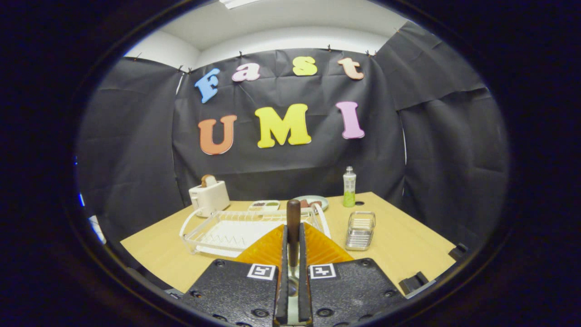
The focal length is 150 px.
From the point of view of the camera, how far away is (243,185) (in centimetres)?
93.5

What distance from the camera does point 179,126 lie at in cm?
84.0

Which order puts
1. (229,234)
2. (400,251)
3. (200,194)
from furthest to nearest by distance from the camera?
1. (200,194)
2. (229,234)
3. (400,251)

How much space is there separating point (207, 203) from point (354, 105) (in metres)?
1.126

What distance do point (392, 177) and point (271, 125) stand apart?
0.956 meters

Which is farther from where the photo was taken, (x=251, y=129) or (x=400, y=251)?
(x=251, y=129)

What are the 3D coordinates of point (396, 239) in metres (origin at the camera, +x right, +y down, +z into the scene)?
(0.302, 0.245, 0.301)

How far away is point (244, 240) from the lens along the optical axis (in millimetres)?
386

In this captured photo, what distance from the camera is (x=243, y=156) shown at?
922 mm

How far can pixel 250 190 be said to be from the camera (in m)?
0.940

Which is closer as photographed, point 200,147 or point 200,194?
point 200,194

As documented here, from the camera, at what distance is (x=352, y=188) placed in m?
0.631

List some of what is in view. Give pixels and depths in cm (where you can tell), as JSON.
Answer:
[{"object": "spoon", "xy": [293, 214]}, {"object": "white toaster", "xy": [208, 196], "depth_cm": 57.6}, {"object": "small tray", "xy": [264, 205], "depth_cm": 70.9}, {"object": "green bottle", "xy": [349, 186], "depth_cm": 63.3}, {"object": "pale round plate", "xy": [321, 199], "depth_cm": 74.4}, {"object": "white wire dish rack", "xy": [226, 229]}]

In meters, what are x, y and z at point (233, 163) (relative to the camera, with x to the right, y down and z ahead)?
(-0.408, -0.028, 0.920)

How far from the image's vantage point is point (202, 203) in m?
0.555

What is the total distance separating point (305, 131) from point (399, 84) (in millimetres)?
902

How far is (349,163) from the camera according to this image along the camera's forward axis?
92.6cm

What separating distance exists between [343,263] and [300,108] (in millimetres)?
997
